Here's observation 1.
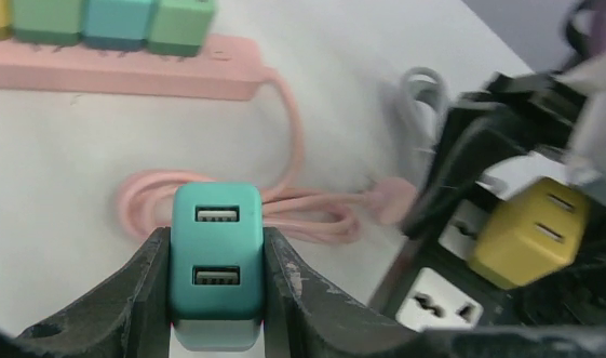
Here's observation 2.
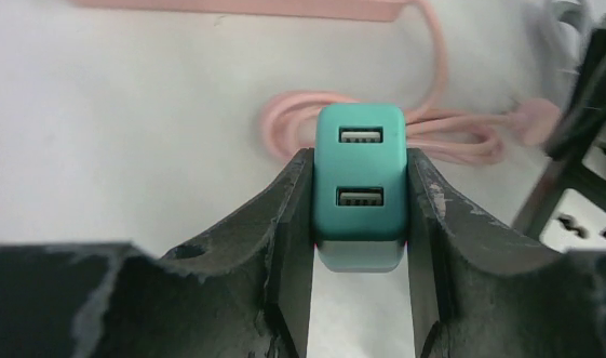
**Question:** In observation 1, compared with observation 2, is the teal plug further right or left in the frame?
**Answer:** Left.

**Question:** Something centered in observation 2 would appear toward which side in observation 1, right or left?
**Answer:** Left.

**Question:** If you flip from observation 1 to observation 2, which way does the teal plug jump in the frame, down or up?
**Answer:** Up.

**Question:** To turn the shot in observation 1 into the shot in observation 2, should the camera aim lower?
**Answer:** Yes.

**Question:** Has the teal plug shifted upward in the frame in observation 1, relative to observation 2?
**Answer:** No.

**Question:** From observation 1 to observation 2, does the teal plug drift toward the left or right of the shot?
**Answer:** Right.

